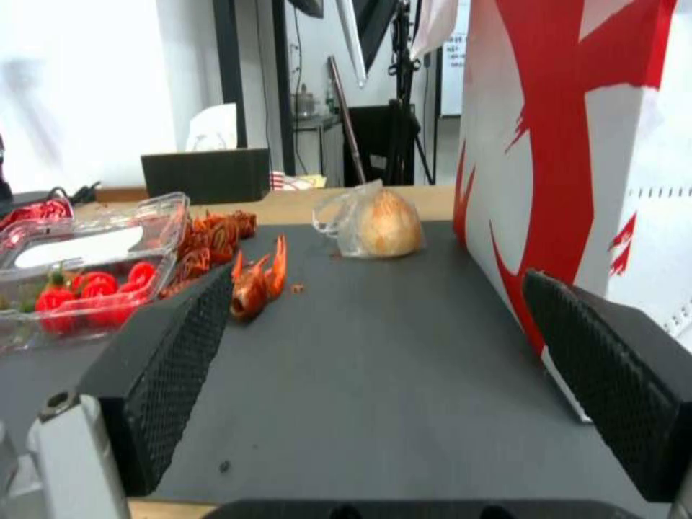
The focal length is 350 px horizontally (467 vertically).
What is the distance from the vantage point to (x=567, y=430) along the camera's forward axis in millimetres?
177

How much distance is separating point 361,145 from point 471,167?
246.3 cm

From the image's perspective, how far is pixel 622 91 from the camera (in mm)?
155

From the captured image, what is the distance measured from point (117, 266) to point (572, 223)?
393 mm

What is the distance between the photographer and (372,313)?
29.9cm

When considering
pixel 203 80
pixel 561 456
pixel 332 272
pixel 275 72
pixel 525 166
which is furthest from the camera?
pixel 275 72

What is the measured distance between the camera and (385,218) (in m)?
0.403

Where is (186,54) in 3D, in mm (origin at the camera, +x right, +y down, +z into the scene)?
(-379, -364, 823)

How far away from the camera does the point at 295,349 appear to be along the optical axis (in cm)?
26.2

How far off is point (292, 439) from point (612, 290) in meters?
0.166

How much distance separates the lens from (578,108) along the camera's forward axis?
0.180 meters

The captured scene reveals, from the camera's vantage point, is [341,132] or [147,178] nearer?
[147,178]

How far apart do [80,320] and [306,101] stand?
1673 millimetres

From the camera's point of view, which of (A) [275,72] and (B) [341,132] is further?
(B) [341,132]

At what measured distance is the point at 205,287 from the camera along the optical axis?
0.101 m

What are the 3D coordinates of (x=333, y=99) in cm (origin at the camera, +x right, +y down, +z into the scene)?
(-9.8, -88.1, 257.0)

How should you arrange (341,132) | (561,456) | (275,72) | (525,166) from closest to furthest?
1. (561,456)
2. (525,166)
3. (275,72)
4. (341,132)

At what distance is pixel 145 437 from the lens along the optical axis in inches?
2.83

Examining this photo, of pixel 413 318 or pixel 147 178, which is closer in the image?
pixel 413 318

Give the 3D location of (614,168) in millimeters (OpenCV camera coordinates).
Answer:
(123, -31, 159)

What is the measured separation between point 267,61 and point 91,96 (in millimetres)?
583

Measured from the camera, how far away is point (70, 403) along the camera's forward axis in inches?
2.58

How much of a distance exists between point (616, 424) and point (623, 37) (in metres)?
0.139
